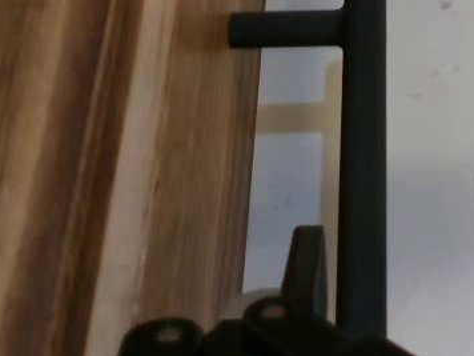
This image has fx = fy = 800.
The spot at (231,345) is 16.8 cm above the work surface.
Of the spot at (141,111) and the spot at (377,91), the spot at (377,91) is lower.
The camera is 29.6 cm above the work surface.
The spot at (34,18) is 13.4 cm above the work surface.
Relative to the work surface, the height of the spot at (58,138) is 13.2 cm.
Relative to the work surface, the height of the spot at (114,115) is 12.6 cm.
